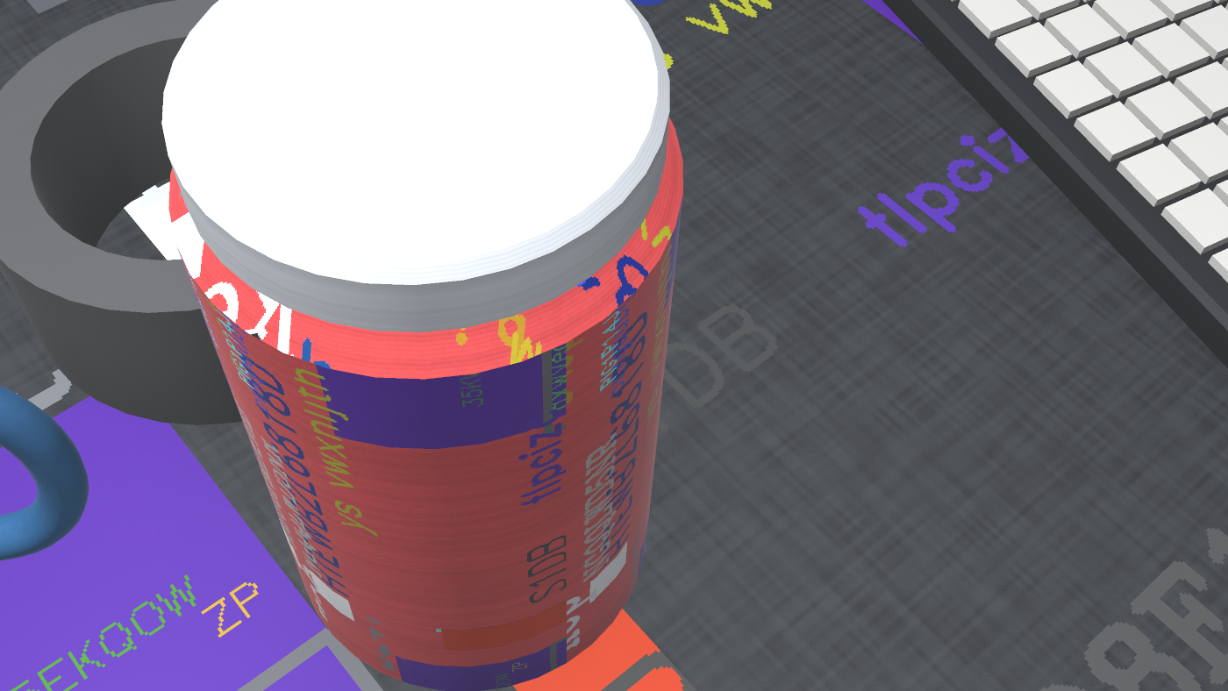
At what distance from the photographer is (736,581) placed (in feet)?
1.048

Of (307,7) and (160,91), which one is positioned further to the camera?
(160,91)

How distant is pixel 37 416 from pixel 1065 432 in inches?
9.63

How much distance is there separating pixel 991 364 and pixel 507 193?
0.207 m

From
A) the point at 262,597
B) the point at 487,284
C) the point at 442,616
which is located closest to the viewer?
the point at 487,284

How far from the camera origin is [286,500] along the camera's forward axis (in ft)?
0.817

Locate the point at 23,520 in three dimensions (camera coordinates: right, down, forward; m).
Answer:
(-0.127, 0.038, 0.287)

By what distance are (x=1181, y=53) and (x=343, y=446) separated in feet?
1.006

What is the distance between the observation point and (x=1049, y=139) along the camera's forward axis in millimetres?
389

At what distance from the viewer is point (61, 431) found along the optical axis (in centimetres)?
26.5

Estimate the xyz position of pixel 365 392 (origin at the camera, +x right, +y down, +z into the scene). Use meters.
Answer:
(-0.037, 0.007, 0.198)

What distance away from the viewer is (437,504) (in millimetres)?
225

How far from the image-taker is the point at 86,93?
0.347m

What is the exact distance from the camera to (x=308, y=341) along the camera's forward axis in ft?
0.638

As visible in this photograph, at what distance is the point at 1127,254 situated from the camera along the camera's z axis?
376 millimetres

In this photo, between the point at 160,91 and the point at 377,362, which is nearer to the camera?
the point at 377,362

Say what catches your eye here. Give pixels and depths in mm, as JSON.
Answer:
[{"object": "jar", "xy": [439, 307], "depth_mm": 186}]
